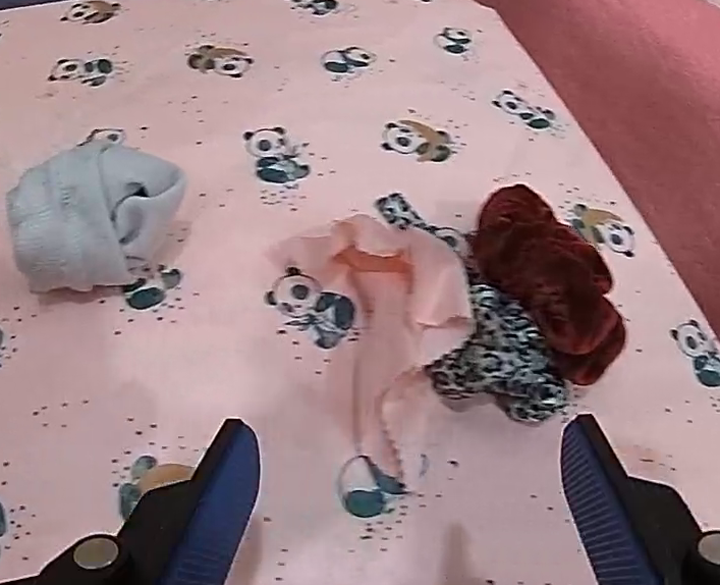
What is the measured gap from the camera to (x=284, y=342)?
0.228m

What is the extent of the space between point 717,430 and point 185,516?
23.1cm

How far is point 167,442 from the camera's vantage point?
0.652ft

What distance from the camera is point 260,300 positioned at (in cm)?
23.6

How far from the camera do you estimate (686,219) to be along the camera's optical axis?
39.7cm

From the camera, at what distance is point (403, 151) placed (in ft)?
0.966

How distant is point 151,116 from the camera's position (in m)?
0.281

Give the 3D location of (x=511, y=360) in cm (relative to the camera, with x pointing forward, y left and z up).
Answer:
(20.2, -5.0, -2.3)

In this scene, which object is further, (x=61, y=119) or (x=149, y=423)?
(x=61, y=119)

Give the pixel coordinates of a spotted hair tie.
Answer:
(496, 364)

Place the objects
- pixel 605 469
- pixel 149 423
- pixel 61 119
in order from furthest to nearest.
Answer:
pixel 61 119
pixel 149 423
pixel 605 469

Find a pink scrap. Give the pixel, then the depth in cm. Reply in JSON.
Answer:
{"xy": [390, 304], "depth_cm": 22.1}

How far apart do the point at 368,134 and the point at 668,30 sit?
0.231m

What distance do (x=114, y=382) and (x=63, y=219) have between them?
5.9 cm

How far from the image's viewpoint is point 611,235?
0.286 meters

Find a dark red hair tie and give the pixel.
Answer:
(547,282)

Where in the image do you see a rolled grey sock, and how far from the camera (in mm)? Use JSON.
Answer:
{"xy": [88, 214], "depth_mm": 200}

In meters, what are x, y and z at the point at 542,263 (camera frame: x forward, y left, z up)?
(0.208, -0.062, 0.010)

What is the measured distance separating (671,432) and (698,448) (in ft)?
0.047

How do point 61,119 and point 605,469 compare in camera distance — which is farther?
point 61,119

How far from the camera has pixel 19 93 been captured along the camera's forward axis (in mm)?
277
